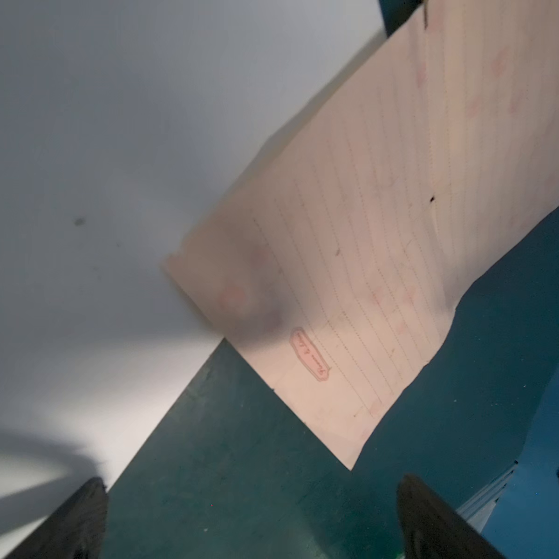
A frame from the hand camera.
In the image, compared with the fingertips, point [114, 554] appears lower.
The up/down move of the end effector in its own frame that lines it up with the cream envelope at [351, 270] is 42 millimeters up.
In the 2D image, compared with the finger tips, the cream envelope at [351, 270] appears higher.
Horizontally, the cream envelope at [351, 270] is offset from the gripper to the right.
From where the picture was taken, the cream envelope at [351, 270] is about 123 millimeters away.
